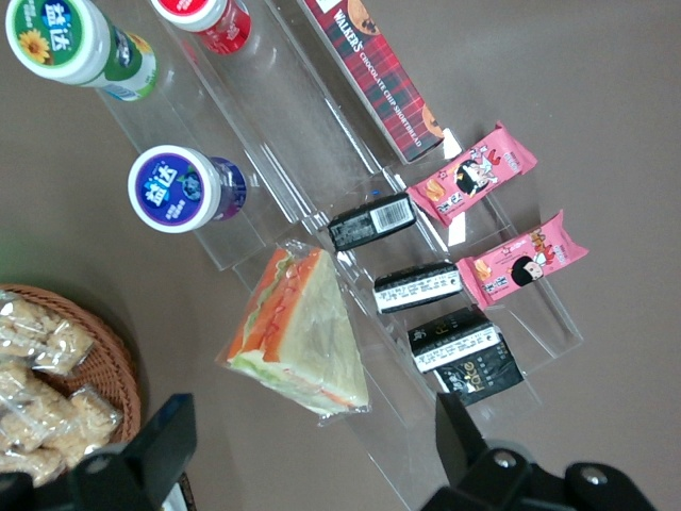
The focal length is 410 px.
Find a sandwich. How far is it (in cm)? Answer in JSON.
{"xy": [297, 335], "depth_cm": 26.0}
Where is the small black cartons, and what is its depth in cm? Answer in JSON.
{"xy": [417, 287], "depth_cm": 34.7}
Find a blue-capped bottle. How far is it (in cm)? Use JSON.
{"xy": [175, 191], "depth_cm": 25.4}
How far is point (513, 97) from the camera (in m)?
0.453
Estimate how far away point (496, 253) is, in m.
0.414
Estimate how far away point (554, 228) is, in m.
0.407
